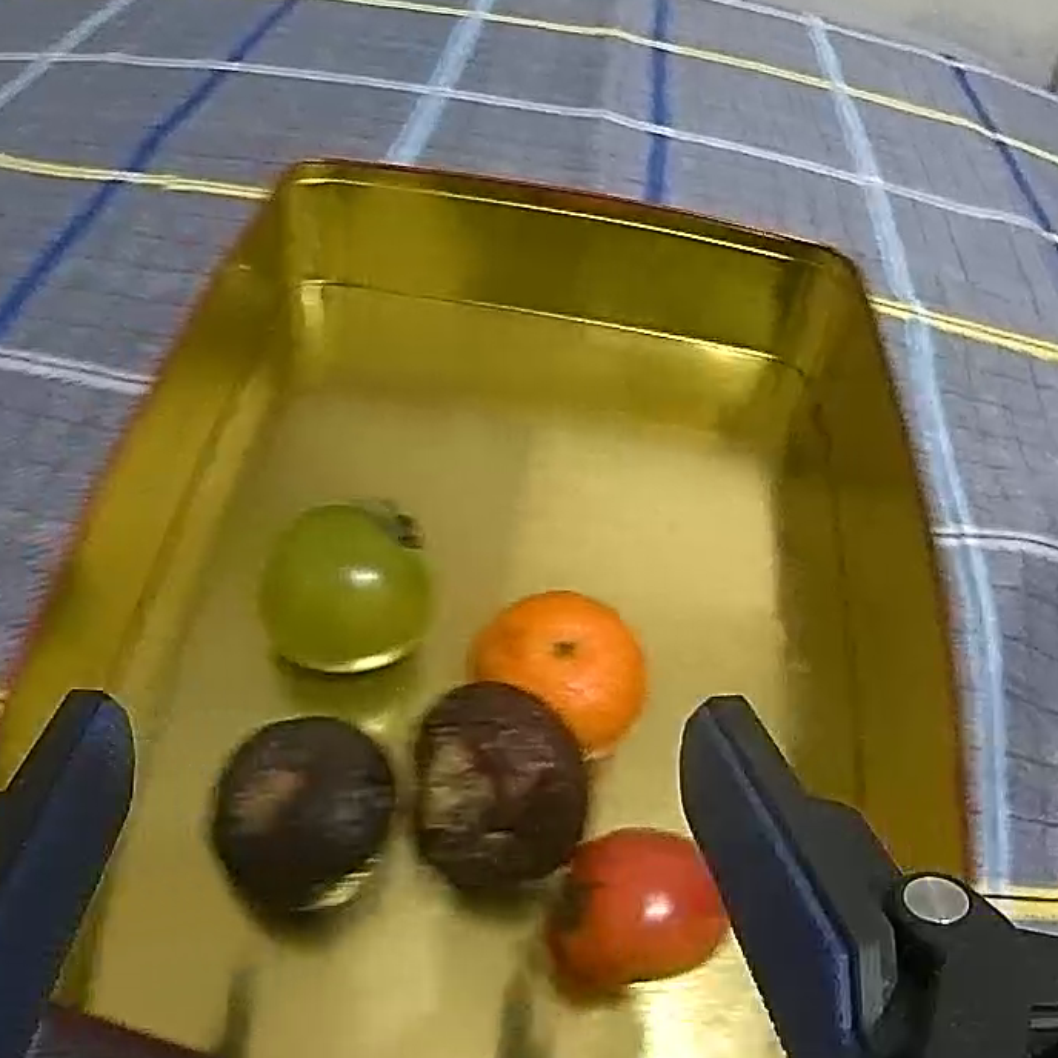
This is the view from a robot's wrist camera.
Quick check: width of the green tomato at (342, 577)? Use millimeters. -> 36 millimeters
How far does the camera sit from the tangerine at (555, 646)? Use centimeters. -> 18.8 centimeters
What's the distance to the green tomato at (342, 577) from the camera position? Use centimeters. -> 19.6 centimeters
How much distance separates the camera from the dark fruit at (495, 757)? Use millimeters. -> 165 millimeters
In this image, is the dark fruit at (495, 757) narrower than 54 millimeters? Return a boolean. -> True
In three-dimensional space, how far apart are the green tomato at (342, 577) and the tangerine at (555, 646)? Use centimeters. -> 4.7 centimeters
